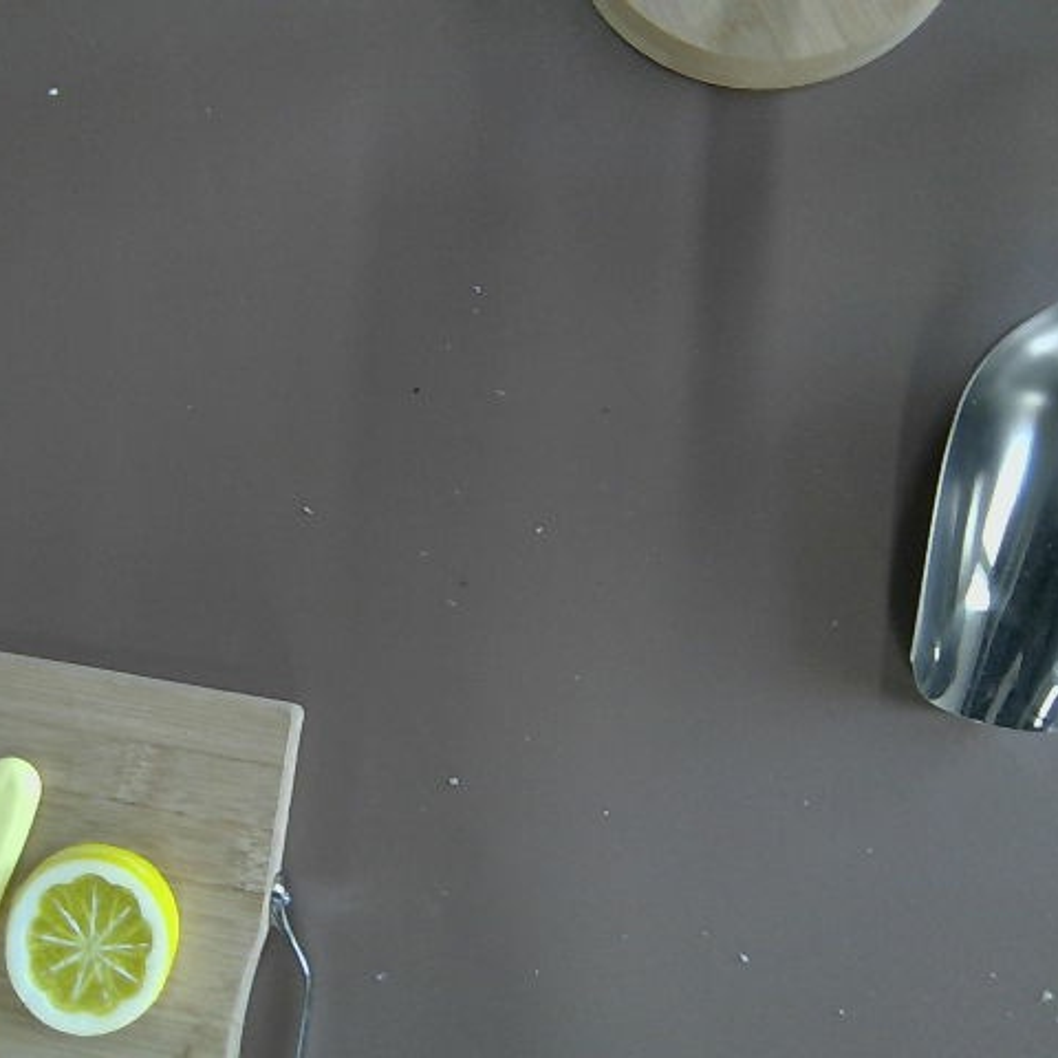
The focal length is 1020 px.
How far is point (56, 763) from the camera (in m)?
0.366
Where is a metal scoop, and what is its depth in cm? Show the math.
Position in the image: (1030, 600)
Edges: (1024, 322), (1024, 728)
Span in pixels = 728 - 322 = 406 px
Real span: about 13.4 cm
Distance = focal length * real span / span in pixels = 1020 * 13.4 / 406 = 33.7 cm
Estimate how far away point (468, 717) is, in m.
0.371
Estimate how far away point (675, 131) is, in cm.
37.5
